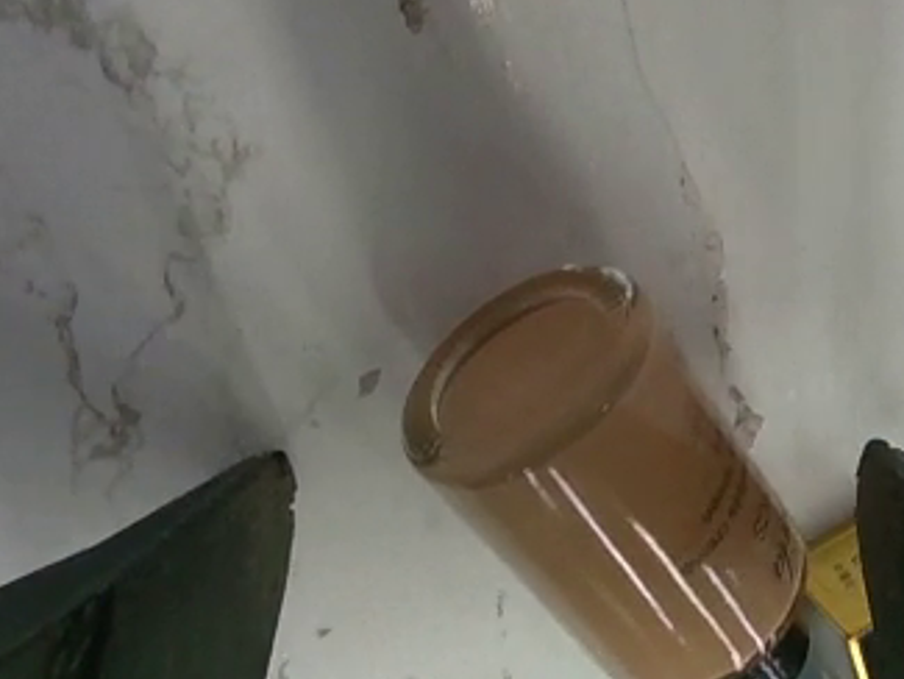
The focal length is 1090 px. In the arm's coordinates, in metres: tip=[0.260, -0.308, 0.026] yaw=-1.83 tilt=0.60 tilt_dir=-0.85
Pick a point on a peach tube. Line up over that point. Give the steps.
Peach tube: at (610, 480)
Going straight down, the gripper lands at: (571, 480)
Offset right in the image ≈ -0.002 m
Offset up in the image ≈ 0.011 m
Image right, in the arm's axes = (cos(yaw), sin(yaw)) = (cos(-1.83), sin(-1.83)) = (-0.256, -0.967)
Image up, in the arm's axes = (-sin(yaw), cos(yaw)) = (0.967, -0.256)
Move = offset right × image right + offset up × image up = -0.002 × (-0.256, -0.967) + 0.011 × (0.967, -0.256) = (0.011, -0.001) m
Target = tip + move = (0.260, -0.308) + (0.011, -0.001) = (0.271, -0.309) m
Distance to move = √(0.011² + (-0.001)²) = 0.011 m
Lined up already (within 0.02 m)? 0.011 < 0.02, so yes
